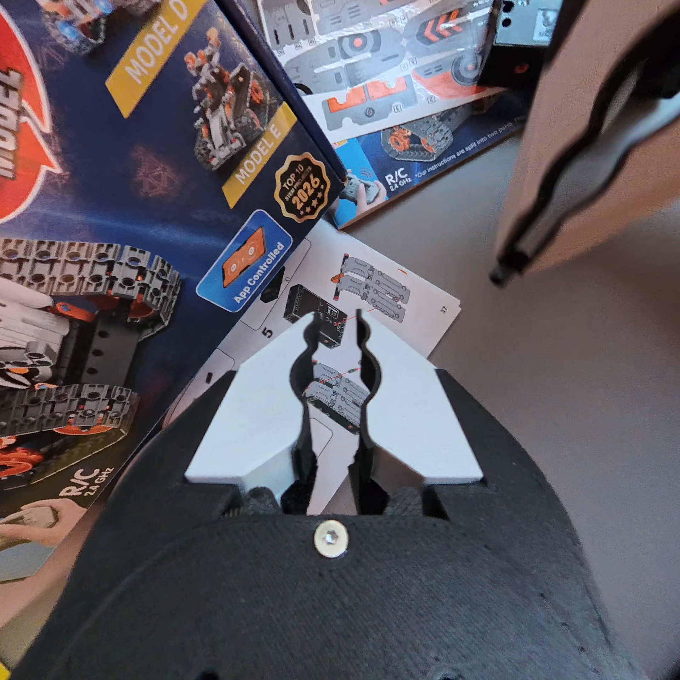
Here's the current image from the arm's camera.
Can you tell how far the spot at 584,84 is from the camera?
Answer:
About 93 millimetres
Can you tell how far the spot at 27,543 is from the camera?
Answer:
About 167 millimetres
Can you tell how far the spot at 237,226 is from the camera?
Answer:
About 134 millimetres
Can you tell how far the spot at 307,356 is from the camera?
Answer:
About 107 millimetres
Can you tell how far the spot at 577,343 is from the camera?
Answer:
About 168 millimetres
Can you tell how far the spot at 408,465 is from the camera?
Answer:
About 66 millimetres
